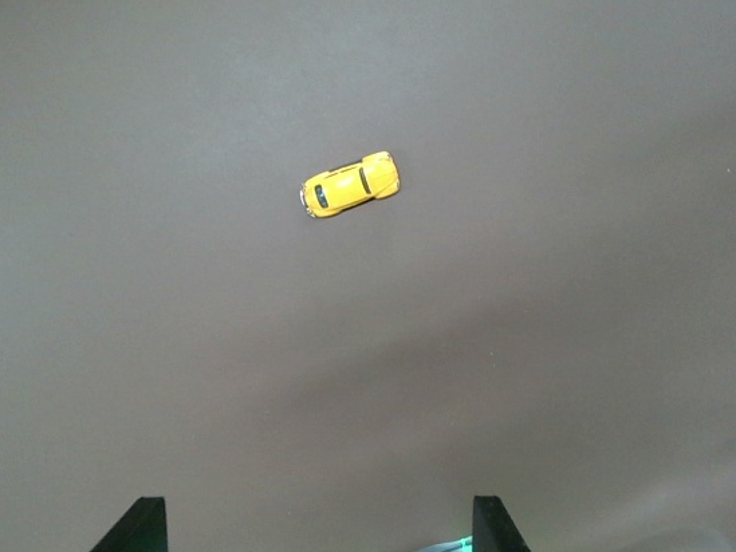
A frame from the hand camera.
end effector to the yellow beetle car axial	41.7 cm
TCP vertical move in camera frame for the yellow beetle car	up
